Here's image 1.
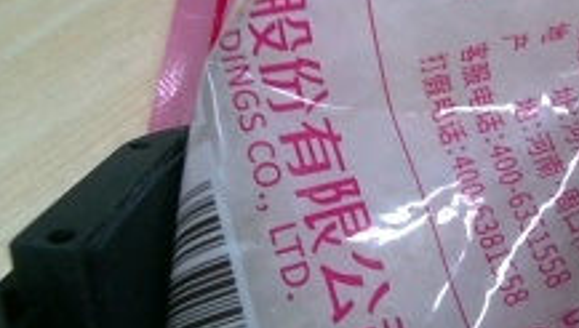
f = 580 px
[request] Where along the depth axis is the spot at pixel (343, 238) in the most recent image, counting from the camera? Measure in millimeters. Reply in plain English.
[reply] Looks like 62 millimeters.
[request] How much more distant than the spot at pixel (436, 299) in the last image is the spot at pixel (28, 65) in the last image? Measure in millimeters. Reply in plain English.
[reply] By about 76 millimeters.
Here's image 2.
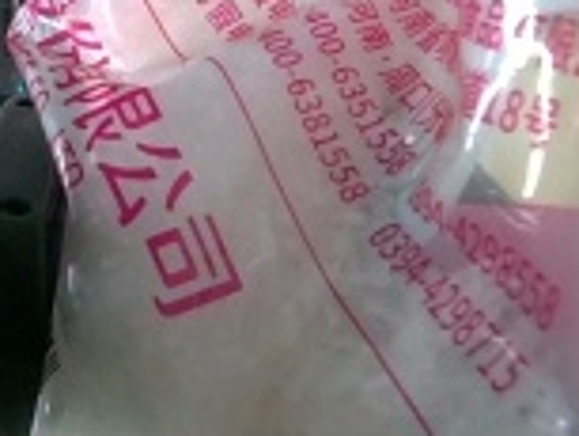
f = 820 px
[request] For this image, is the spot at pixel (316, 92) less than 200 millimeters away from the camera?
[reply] Yes.
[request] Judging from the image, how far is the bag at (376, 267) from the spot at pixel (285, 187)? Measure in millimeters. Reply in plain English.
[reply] The distance is about 13 millimeters.
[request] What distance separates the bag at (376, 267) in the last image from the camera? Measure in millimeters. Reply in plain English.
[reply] I'd say 92 millimeters.
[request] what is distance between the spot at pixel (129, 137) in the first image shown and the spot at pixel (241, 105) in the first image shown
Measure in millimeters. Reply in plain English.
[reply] Somewhere around 62 millimeters.
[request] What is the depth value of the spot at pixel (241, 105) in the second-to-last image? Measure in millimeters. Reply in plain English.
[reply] 69 millimeters from the camera.
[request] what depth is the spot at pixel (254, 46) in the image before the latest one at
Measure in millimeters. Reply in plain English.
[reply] I'd estimate 74 millimeters.
